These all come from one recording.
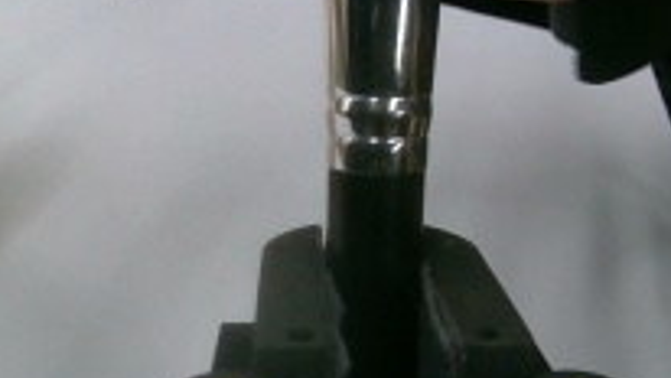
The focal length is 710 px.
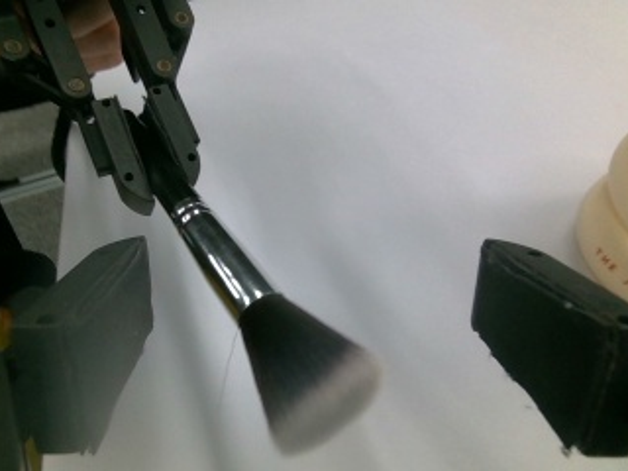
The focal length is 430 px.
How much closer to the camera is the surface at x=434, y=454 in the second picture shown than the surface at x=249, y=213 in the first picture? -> 4.1 in.
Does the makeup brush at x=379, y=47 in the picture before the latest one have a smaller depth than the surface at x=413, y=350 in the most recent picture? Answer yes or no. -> Yes.
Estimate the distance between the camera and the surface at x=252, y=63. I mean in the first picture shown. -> 15.0 in.
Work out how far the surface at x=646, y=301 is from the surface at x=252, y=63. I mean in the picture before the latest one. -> 8.9 in.
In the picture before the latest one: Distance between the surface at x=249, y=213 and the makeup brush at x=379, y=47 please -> 8.3 in.
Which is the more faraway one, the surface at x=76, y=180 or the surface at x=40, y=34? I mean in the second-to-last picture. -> The surface at x=40, y=34.
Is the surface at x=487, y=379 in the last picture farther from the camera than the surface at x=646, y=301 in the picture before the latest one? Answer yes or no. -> No.
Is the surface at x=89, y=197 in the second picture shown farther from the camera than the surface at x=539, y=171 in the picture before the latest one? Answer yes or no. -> No.
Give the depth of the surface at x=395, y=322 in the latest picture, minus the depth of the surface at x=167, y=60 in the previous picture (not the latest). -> -6.3 in.
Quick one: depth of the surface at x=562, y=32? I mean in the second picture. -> 14.7 in.
